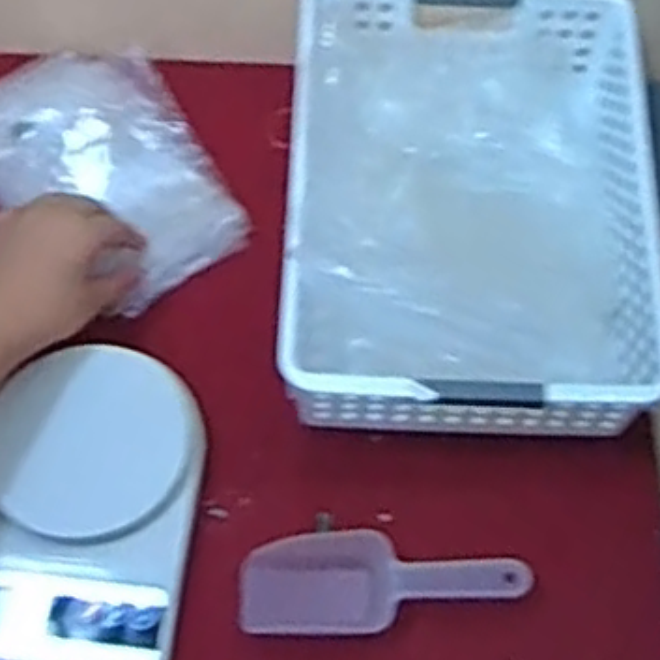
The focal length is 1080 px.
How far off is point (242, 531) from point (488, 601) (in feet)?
0.472

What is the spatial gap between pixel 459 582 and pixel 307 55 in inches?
12.73

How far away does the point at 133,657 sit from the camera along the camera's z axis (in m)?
0.568

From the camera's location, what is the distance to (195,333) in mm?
671

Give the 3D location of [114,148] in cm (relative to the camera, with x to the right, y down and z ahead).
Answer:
(-13.7, -11.6, 70.4)

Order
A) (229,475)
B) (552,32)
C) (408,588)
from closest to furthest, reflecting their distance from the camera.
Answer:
(408,588) < (229,475) < (552,32)

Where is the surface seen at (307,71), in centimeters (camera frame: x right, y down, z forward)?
(-1.3, -15.4, 65.5)

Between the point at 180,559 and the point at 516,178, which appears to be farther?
the point at 516,178

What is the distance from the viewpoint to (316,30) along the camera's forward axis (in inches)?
26.17

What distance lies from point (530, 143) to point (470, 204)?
0.059m

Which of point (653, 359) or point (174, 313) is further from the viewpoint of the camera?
point (174, 313)

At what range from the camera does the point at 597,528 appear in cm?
59.6

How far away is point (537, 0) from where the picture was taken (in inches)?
27.50

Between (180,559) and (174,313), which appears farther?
(174,313)

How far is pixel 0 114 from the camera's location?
2.309 ft

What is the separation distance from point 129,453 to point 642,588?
29.4 centimetres

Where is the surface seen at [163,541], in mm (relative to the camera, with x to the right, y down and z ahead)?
(-90, 114, 583)

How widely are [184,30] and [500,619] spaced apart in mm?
460

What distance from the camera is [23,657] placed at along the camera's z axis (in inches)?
22.39

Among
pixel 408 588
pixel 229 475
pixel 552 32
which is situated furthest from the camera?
pixel 552 32

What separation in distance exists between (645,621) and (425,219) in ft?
0.876

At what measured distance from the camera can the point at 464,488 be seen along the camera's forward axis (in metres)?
0.618

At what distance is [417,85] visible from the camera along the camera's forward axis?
69.0 centimetres
